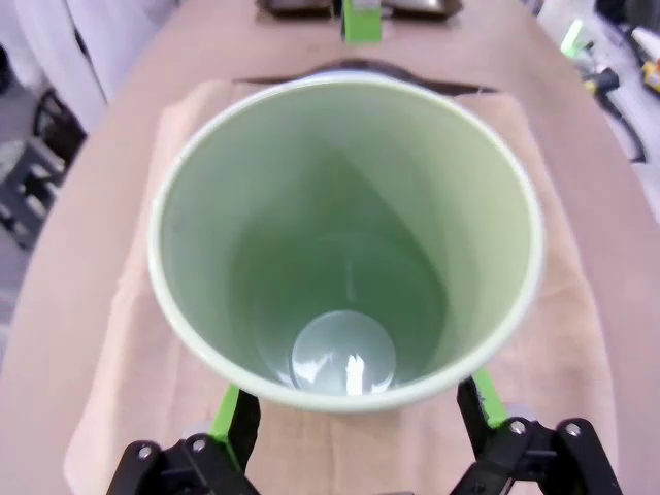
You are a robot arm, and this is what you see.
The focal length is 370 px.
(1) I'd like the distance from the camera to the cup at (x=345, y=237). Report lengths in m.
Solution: Close to 0.144 m.
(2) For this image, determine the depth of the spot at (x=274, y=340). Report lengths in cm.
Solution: I'd estimate 16.1 cm.
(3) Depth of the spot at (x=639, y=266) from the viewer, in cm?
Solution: That's 24.5 cm.
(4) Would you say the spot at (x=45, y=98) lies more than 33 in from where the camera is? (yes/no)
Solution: yes
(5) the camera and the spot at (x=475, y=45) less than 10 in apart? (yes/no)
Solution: no
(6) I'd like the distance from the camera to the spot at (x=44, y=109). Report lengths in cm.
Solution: About 137.6 cm from the camera.
